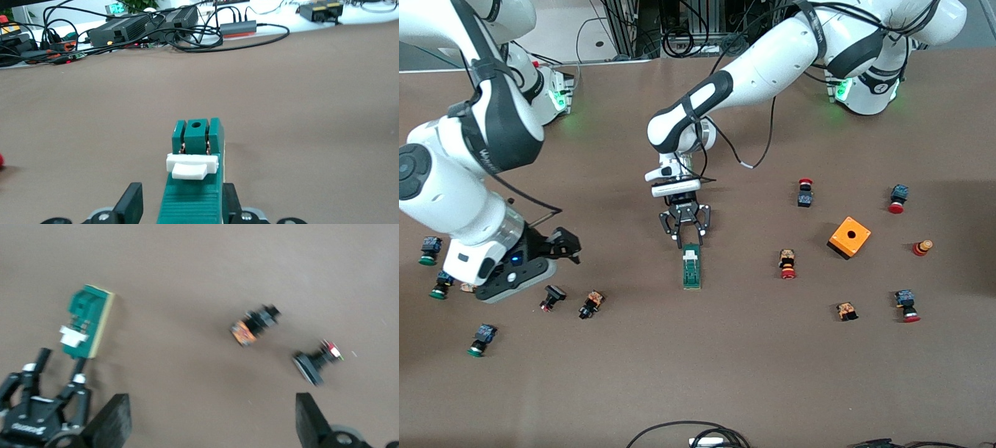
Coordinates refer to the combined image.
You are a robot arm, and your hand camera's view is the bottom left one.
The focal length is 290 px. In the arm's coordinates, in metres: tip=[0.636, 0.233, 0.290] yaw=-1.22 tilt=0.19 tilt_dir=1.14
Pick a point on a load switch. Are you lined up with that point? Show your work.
Load switch: at (87, 322)
Where the gripper would land: (247, 341)
Error right in the picture: about -0.256 m
Error up in the picture: about 0.033 m
Picture right, in the arm's axes = (cos(yaw), sin(yaw)) = (cos(-1.22), sin(-1.22)) = (0.344, -0.939)
Picture up, in the arm's axes = (-sin(yaw), cos(yaw)) = (0.939, 0.344)
Move = error right * picture right + error up * picture up = -0.256 * (0.344, -0.939) + 0.033 * (0.939, 0.344) = (-0.057, 0.252) m
Goal = tip + move = (0.636, 0.233) + (-0.057, 0.252) = (0.579, 0.485) m
Length of the move = sqrt((-0.057)^2 + 0.252^2) = 0.258 m
Lined up (within 0.02 m)? 0.258 >= 0.02, so no
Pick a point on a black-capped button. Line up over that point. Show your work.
Black-capped button: at (314, 361)
Where the gripper would land: (247, 341)
Error right in the picture: about 0.100 m
Error up in the picture: about -0.031 m
Picture right, in the arm's axes = (cos(yaw), sin(yaw)) = (cos(-1.22), sin(-1.22)) = (0.344, -0.939)
Picture up, in the arm's axes = (-sin(yaw), cos(yaw)) = (0.939, 0.344)
Move = error right * picture right + error up * picture up = 0.100 * (0.344, -0.939) + (-0.031) * (0.939, 0.344) = (0.005, -0.105) m
Goal = tip + move = (0.636, 0.233) + (0.005, -0.105) = (0.641, 0.128) m
Length of the move = sqrt(0.005^2 + (-0.105)^2) = 0.105 m
Lined up already (within 0.02 m)? 0.105 >= 0.02, so no
